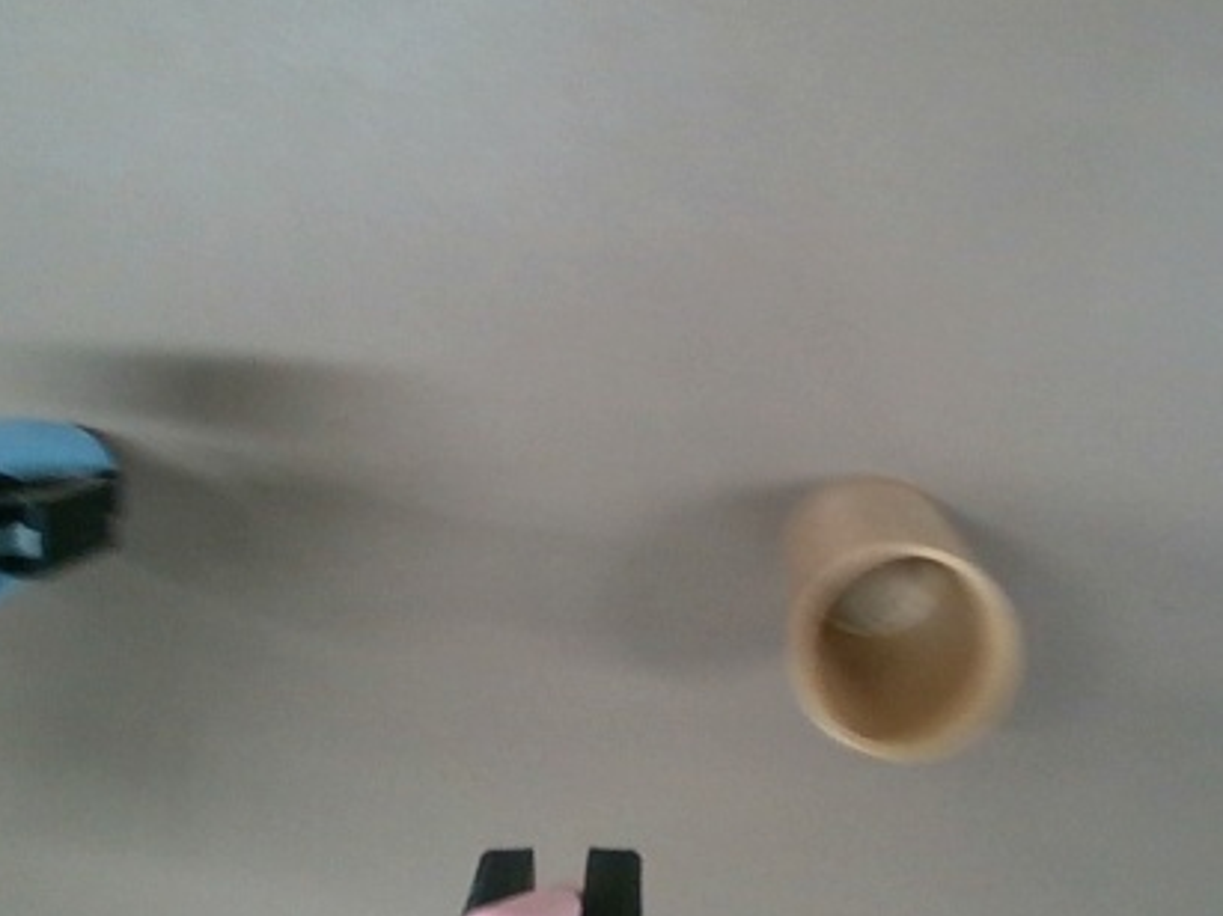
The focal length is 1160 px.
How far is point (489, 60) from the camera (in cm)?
50.0
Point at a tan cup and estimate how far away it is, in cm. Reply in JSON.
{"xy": [909, 649], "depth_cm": 49.5}
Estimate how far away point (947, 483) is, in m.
0.528
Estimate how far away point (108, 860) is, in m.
0.614
